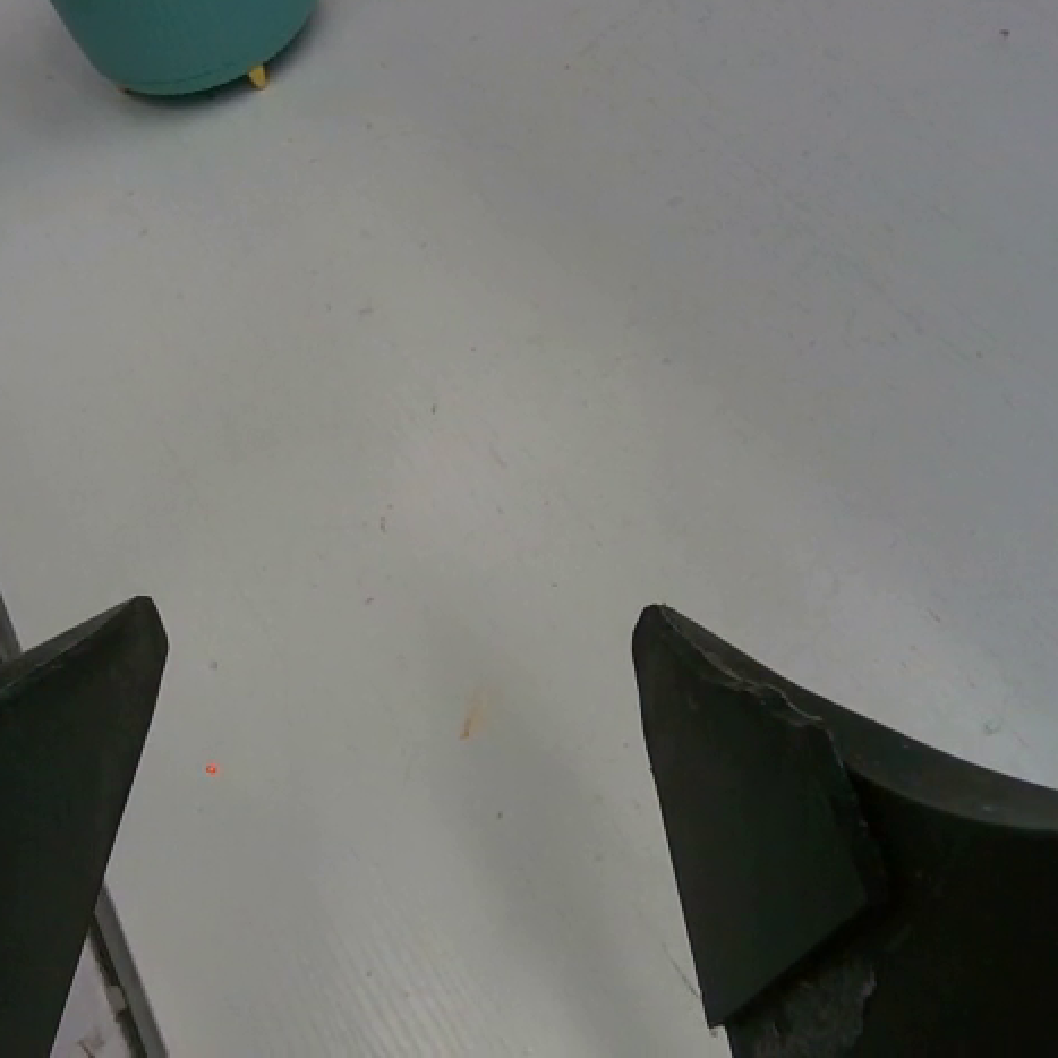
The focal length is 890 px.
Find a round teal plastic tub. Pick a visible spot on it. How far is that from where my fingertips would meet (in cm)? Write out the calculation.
Where the fingertips would meet: at (395, 626), depth ≈ 14.9 cm
Round teal plastic tub: at (164, 32), depth ≈ 45.4 cm
Ahead = object depth - fingertip depth = 45.4 - 14.9 = 30.5 cm
Right of the fingertips ≈ -13.3 cm
Down from the fingertips ≈ -27.2 cm
Straight-line distance = √(ahead² + right² + down²) = √(30.5² + (-13.3)² + (-27.2)²) = 43.0 cm
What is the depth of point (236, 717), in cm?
33.9
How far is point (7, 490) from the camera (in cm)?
41.0
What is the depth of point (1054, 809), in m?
0.068
